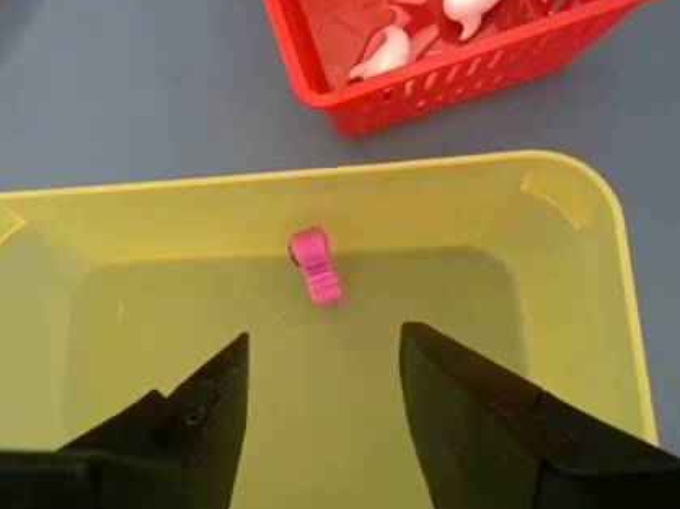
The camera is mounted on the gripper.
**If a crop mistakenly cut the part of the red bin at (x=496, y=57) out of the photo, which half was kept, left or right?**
left

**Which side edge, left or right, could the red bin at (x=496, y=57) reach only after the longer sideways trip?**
left

